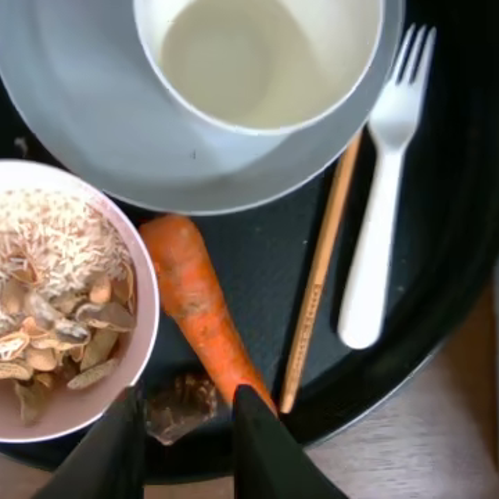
Suppose you trimmed away the right half of the picture. Would most of the grey plate located at (81, 132) remain?
yes
Which vertical line of a 3x3 composition grid lies closer to the white-pink bowl located at (11, 300): left or right?
left
Within the frame, could more equal-width items be lined up side by side to the left of the white-pink bowl located at (11, 300) than to its right?
no
